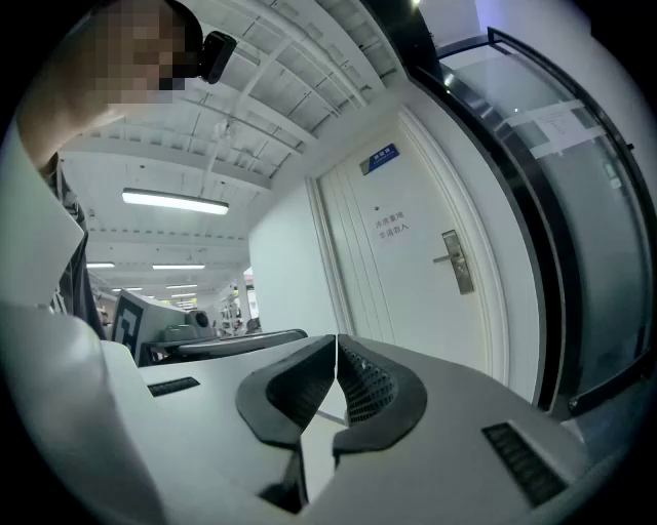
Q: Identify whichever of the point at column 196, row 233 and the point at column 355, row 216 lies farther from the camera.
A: point at column 196, row 233
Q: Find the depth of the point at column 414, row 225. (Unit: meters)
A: 0.794
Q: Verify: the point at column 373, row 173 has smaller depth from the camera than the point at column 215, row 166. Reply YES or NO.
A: YES
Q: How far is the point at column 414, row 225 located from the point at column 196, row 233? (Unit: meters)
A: 3.536
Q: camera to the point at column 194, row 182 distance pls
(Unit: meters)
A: 1.396
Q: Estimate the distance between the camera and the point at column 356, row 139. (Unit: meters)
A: 1.019
